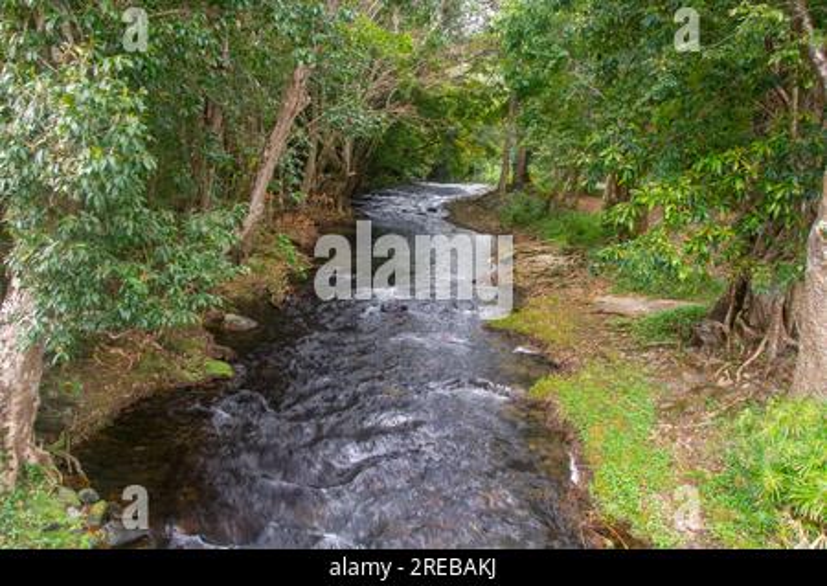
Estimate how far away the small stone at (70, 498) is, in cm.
607.0
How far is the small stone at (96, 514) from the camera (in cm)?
603.1
